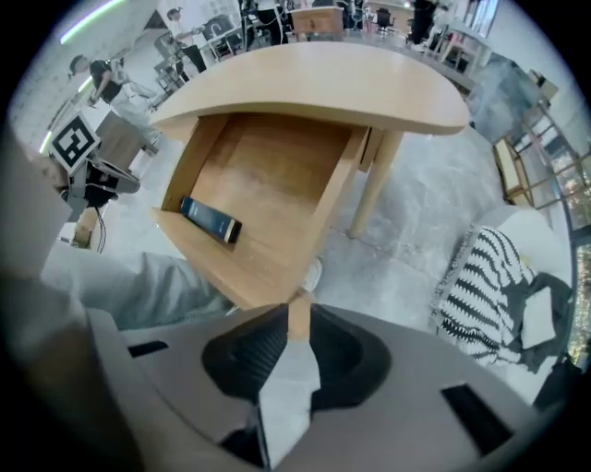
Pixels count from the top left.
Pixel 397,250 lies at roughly forty-eight centimetres from the camera.
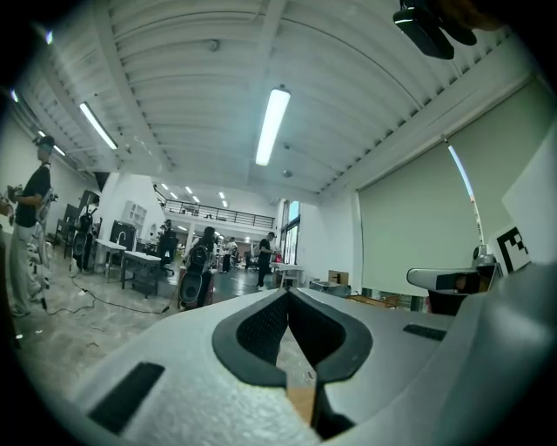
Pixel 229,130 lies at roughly one hundred sixty-six centimetres from the camera.
